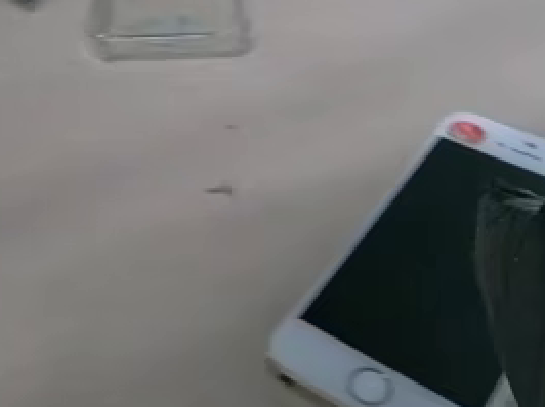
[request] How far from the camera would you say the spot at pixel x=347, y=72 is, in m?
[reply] From where the picture was taken, the spot at pixel x=347, y=72 is about 0.293 metres away.
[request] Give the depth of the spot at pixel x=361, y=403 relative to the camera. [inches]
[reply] The camera is separated from the spot at pixel x=361, y=403 by 7.9 inches.
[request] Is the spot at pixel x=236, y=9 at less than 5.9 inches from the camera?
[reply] no
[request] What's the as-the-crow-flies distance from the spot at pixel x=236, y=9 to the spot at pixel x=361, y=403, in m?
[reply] The direct distance between the spot at pixel x=236, y=9 and the spot at pixel x=361, y=403 works out to 0.176 metres.
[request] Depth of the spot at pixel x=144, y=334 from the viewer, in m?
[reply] From the viewpoint of this photo, the spot at pixel x=144, y=334 is 0.216 metres away.
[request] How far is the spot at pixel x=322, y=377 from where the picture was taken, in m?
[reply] The spot at pixel x=322, y=377 lies at roughly 0.206 metres from the camera.
